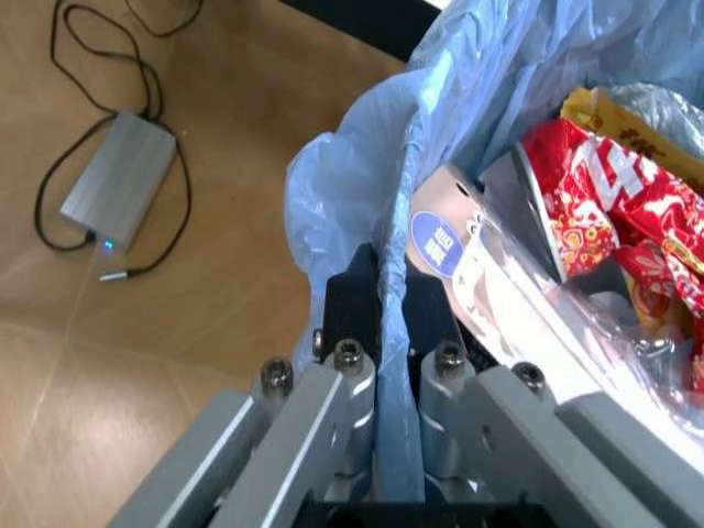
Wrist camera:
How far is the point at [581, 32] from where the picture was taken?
148 mm.
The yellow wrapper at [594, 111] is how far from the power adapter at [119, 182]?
930 mm.
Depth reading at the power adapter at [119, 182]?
821 mm.
